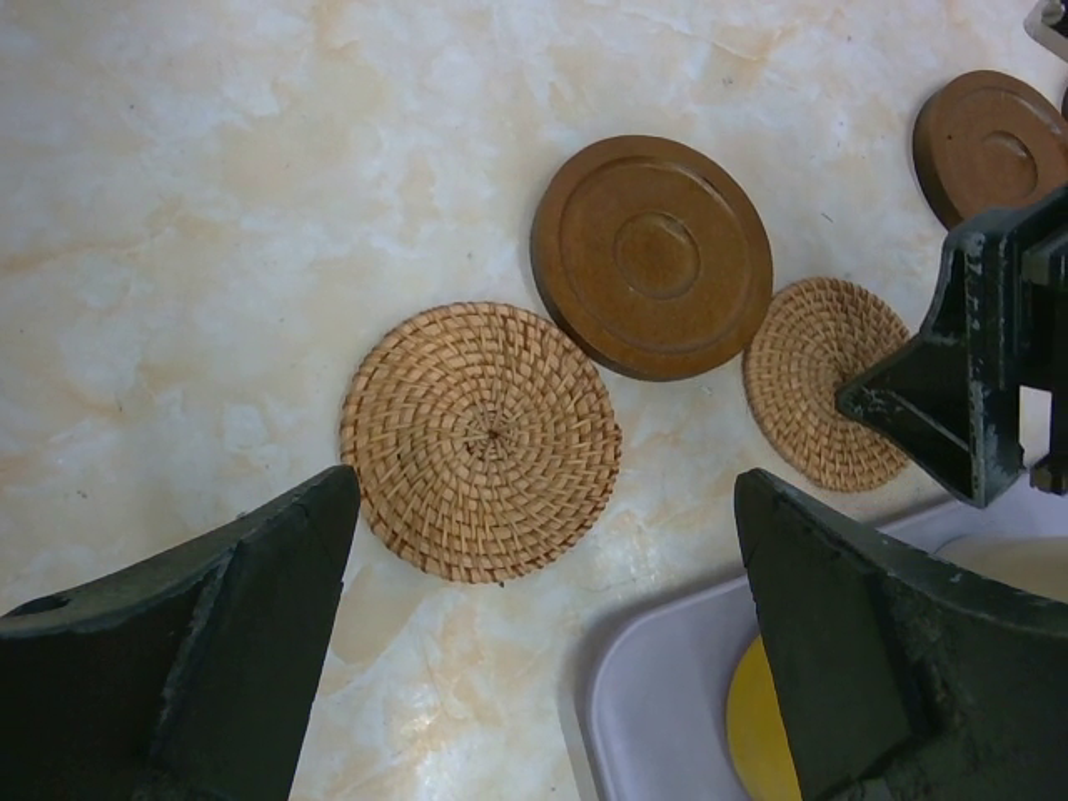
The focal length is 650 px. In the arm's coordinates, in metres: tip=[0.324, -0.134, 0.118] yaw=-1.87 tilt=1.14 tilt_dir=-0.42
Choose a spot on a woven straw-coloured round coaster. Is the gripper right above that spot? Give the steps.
Woven straw-coloured round coaster: at (479, 433)
Going straight down, the gripper lands at: (482, 519)
Offset right in the picture ≈ -0.003 m
Offset up in the picture ≈ 0.033 m
Picture right, in the arm's axes = (cos(yaw), sin(yaw)) = (cos(-1.87), sin(-1.87)) = (-0.295, -0.956)
Picture up, in the arm's axes = (-sin(yaw), cos(yaw)) = (0.956, -0.295)
Move = offset right · picture right + offset up · picture up = -0.003 · (-0.295, -0.956) + 0.033 · (0.956, -0.295) = (0.032, -0.007) m
Target = tip + move = (0.324, -0.134) + (0.032, -0.007) = (0.356, -0.141) m
Distance to move = √(0.032² + (-0.007)²) = 0.033 m
Lined up (within 0.02 m)? 0.033 ≥ 0.02, so no
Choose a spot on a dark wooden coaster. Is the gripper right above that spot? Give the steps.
Dark wooden coaster: at (651, 251)
Going straight down, the gripper lands at: (482, 519)
Offset right in the picture ≈ 0.068 m
Offset up in the picture ≈ 0.114 m
Picture right, in the arm's axes = (cos(yaw), sin(yaw)) = (cos(-1.87), sin(-1.87)) = (-0.295, -0.956)
Picture up, in the arm's axes = (-sin(yaw), cos(yaw)) = (0.956, -0.295)
Move = offset right · picture right + offset up · picture up = 0.068 · (-0.295, -0.956) + 0.114 · (0.956, -0.295) = (0.089, -0.099) m
Target = tip + move = (0.324, -0.134) + (0.089, -0.099) = (0.413, -0.233) m
Distance to move = √(0.089² + (-0.099)²) = 0.133 m
Lined up (within 0.02 m)? 0.133 ≥ 0.02, so no
